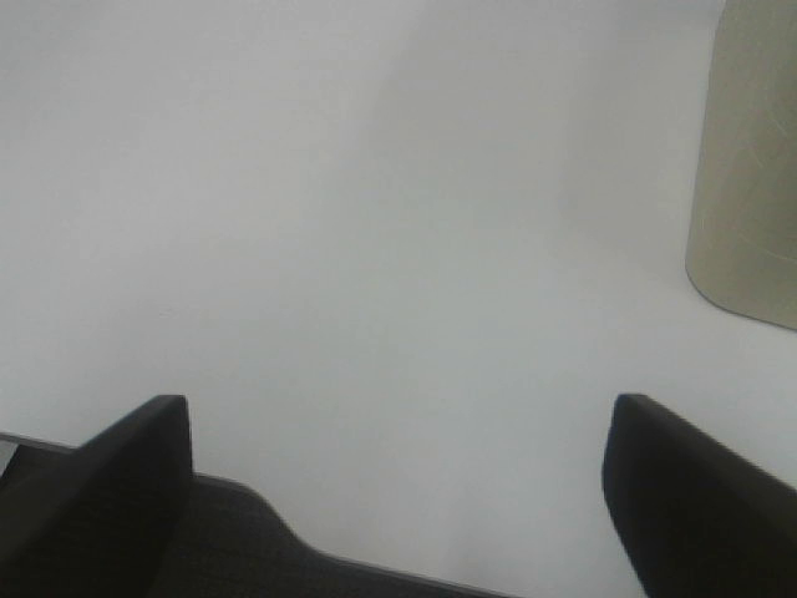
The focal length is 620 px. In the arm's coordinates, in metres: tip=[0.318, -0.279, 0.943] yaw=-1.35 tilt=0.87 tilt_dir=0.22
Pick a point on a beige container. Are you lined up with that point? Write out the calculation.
Beige container: pixel (749, 163)
Spot straight below the gripper: (387, 555)
Gap right in the picture ~ 0.190 m
Gap up in the picture ~ 0.182 m
Picture right, in the arm's axes = (cos(yaw), sin(yaw)) = (cos(-1.35), sin(-1.35)) = (0.219, -0.976)
Picture up, in the arm's axes = (-sin(yaw), cos(yaw)) = (0.976, 0.219)
Move = gap right * picture right + gap up * picture up = 0.190 * (0.219, -0.976) + 0.182 * (0.976, 0.219) = (0.219, -0.146) m
Target = tip + move = (0.318, -0.279) + (0.219, -0.146) = (0.537, -0.425) m
Length of the move = sqrt(0.219**2 + (-0.146)**2) = 0.263 m
Lined up (within 0.02 m)? 0.263 >= 0.02, so no
